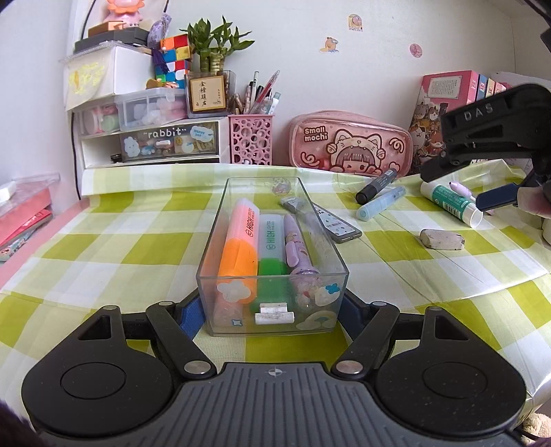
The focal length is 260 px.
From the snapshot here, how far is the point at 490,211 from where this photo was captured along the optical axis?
294 millimetres

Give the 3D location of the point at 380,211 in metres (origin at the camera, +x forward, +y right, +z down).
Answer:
(0.285, 0.124, -0.024)

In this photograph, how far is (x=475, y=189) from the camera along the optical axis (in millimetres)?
332

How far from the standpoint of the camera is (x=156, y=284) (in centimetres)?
17.1

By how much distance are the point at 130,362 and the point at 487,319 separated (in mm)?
209

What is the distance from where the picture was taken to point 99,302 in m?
0.147

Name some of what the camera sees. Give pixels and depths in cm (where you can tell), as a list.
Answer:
- clear plastic organizer box (272, 303)
- purple pen (296, 248): 17.7 cm
- orange highlighter (241, 248): 16.1 cm
- desk (114, 248): 21.0 cm
- green highlighter (272, 254): 18.0 cm

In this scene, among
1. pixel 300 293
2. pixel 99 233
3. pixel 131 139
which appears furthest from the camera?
pixel 131 139

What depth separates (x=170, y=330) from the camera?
76 mm

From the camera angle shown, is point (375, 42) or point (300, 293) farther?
point (375, 42)

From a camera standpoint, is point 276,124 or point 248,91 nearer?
point 248,91

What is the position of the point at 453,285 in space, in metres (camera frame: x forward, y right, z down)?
(0.168, 0.144, 0.043)

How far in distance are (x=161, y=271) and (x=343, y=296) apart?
136 mm

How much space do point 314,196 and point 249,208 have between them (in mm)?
136

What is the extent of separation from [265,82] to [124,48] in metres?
0.259

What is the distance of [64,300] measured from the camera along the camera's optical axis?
142 millimetres

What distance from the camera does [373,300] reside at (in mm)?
161

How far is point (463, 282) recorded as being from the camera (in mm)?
171
